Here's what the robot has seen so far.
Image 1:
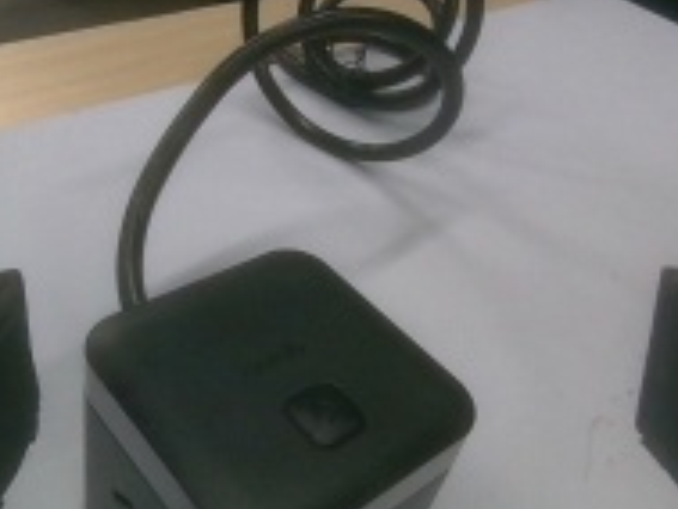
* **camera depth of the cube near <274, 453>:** 5 inches
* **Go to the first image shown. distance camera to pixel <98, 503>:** 6 inches
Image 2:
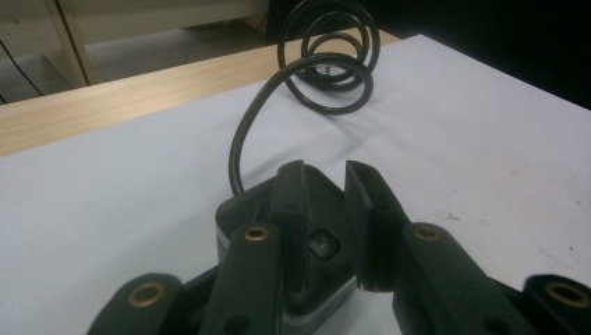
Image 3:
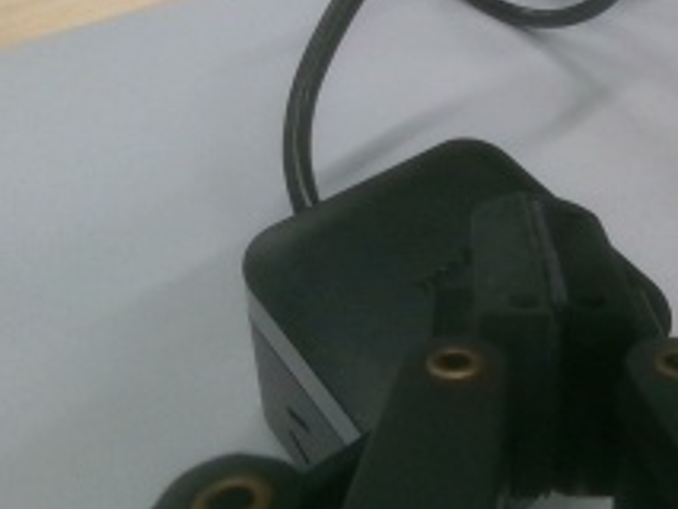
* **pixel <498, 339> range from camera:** 3 inches
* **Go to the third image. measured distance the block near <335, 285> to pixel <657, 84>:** 7 inches
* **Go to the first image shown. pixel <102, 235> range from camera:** 10 inches
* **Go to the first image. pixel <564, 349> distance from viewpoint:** 10 inches
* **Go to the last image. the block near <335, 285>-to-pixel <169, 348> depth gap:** 2 inches
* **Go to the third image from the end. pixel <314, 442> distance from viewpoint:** 5 inches
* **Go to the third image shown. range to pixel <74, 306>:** 7 inches
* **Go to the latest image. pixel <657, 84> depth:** 10 inches
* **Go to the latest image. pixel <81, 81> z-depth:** 9 inches
